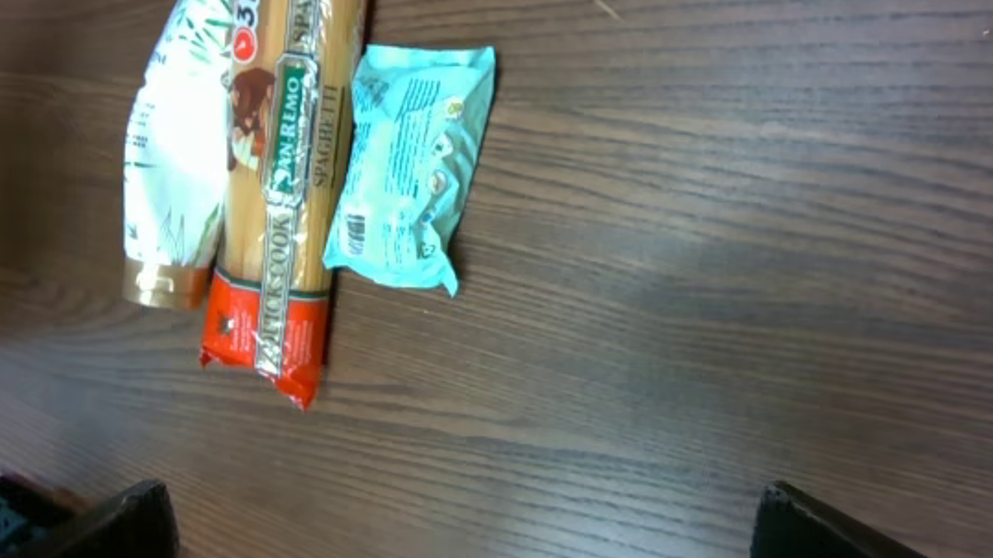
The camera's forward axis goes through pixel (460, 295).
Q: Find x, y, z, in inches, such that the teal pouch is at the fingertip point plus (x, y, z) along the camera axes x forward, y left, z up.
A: (8.0, 0.7, 5.4)
